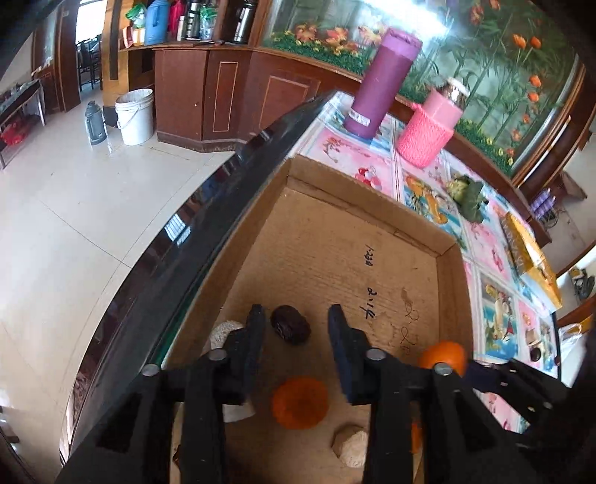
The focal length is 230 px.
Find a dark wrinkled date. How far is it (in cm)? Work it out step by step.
Location: (288, 323)
Edge pixels: (275, 309), (306, 340)
Span in the image = √((306 − 275)² + (340 − 309)²) = 44 px
Actual span ≈ 2.9 cm
Distance from the camera = focal length × actual span ÷ span in the image = 230 × 2.9 ÷ 44 = 15.2 cm
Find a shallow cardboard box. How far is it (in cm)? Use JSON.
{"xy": [309, 234], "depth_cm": 20.0}
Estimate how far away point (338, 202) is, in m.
0.225
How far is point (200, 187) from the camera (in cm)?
21.1
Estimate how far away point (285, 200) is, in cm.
21.6
